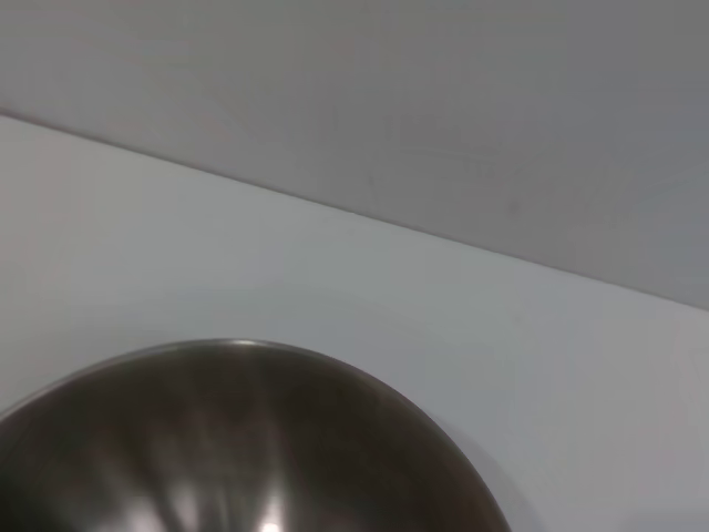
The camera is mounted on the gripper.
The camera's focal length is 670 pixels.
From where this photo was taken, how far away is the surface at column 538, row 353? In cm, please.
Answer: Roughly 36.1 cm.
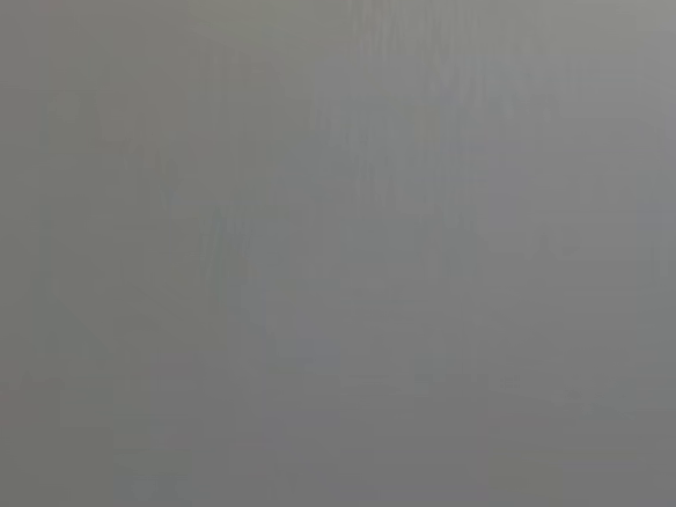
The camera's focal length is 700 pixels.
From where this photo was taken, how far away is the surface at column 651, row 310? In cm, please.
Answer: Roughly 39.3 cm.
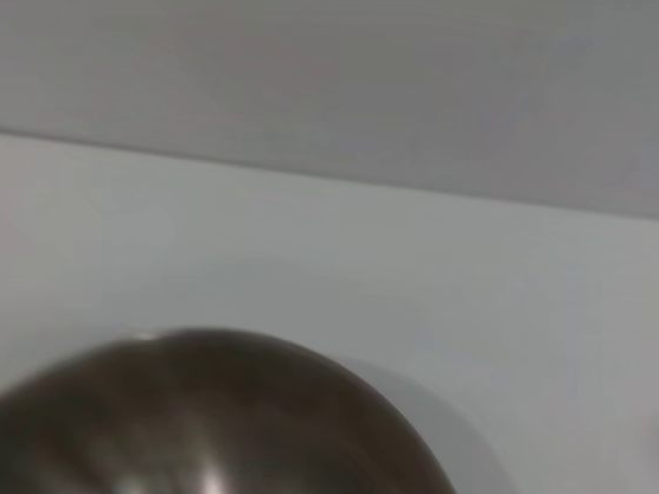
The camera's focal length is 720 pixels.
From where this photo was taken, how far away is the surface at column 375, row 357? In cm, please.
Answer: Roughly 36.7 cm.
